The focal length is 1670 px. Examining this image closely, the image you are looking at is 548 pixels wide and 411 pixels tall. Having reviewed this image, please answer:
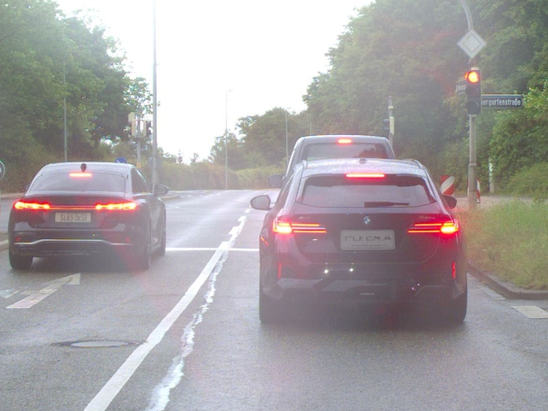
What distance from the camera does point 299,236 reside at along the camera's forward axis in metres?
14.5

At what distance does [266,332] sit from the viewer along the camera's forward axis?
14.7 m

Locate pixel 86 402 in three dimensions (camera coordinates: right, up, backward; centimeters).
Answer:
(-117, -122, -1055)

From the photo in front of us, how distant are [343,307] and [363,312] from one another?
189 millimetres

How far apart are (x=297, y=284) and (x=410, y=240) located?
1033mm

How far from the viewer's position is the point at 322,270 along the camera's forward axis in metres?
14.4

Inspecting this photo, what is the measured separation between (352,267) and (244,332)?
1.11 metres

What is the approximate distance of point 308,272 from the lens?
1448cm

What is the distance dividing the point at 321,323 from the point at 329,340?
1.33 feet

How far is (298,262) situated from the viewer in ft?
47.7

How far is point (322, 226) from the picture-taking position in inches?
569

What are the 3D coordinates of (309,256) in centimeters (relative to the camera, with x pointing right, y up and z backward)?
(30, -44, -1446)

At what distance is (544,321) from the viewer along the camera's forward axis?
15.4 metres

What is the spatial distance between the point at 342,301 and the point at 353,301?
0.32 ft

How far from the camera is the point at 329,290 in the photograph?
14.4 metres

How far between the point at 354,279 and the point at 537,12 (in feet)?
185

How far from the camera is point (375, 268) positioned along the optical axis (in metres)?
14.4

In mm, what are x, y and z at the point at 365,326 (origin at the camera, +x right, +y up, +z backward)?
(833, -1093, -15207)
